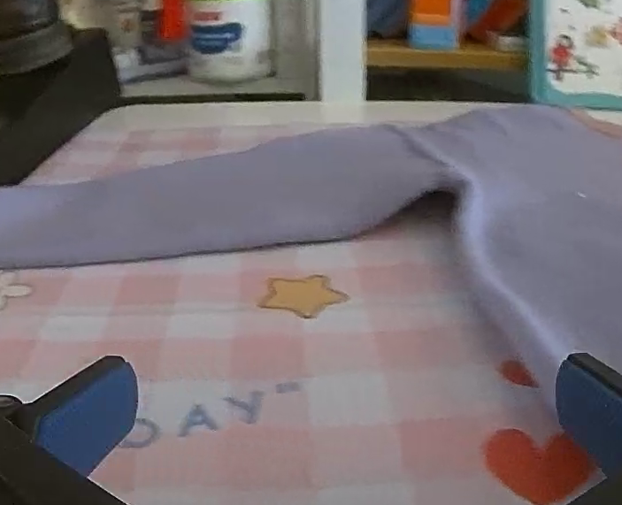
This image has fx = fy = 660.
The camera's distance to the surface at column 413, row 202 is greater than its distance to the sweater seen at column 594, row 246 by 0.065 meters.
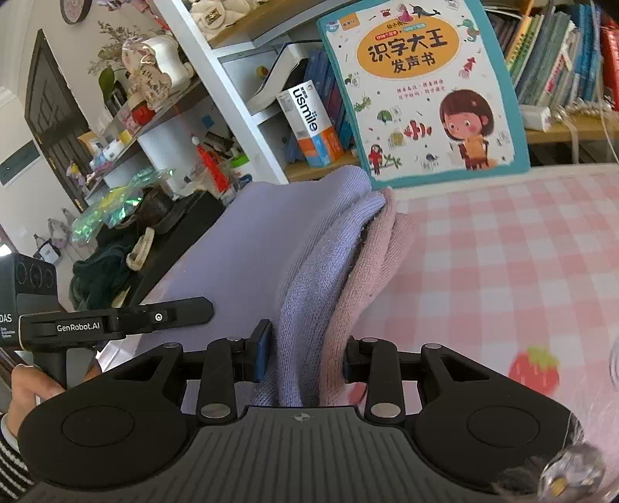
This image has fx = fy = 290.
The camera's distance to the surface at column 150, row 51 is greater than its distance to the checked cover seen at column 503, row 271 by 0.179 meters.
